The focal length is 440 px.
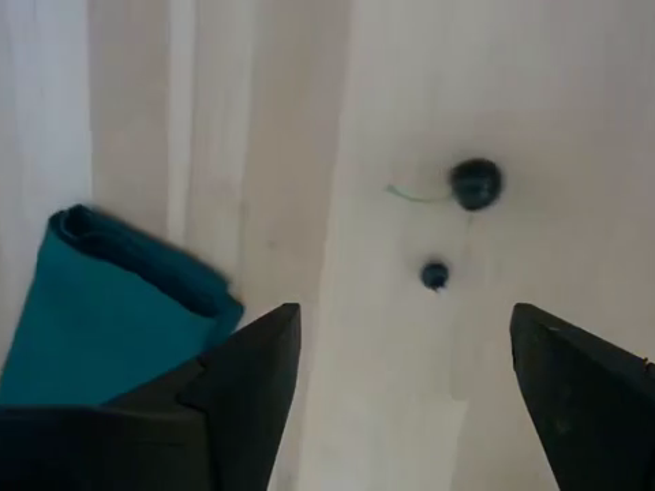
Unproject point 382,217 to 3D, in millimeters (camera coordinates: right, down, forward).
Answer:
(29, -14, 226)

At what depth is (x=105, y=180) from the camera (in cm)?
26.1

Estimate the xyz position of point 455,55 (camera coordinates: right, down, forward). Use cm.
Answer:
(5.9, -8.8, 20.0)

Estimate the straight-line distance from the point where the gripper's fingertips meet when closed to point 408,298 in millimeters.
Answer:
127

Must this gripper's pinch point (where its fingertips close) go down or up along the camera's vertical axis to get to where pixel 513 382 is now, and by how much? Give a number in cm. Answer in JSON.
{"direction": "down", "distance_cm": 5.4}

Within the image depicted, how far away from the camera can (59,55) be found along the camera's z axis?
0.251 metres

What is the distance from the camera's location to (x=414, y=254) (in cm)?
22.7

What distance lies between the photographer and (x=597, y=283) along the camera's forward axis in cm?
20.7

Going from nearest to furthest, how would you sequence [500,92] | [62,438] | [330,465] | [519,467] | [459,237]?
[62,438]
[500,92]
[459,237]
[519,467]
[330,465]

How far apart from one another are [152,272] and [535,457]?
0.783 feet

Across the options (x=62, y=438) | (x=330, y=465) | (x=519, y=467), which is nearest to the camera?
(x=62, y=438)

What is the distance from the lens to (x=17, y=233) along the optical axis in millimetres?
286

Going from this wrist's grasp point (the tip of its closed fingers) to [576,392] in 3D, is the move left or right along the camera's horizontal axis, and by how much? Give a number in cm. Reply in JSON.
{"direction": "right", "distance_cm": 2.4}

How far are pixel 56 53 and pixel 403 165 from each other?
0.196m

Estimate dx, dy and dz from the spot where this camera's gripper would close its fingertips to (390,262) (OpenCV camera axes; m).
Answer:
(0.013, -0.011, 0.123)

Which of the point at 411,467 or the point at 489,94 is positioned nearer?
the point at 489,94

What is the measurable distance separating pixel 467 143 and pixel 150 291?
0.182 m

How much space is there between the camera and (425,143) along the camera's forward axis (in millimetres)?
213

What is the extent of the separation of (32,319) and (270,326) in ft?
0.810

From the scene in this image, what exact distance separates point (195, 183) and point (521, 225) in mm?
173

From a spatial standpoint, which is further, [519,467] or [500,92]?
[519,467]

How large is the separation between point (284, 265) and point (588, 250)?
0.514 feet

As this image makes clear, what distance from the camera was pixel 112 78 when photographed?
0.806 feet

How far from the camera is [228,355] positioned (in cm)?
7.7

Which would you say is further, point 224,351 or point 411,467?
point 411,467

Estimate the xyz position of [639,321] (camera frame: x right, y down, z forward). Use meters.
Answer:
(0.156, 0.038, 0.206)

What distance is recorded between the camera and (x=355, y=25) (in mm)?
208
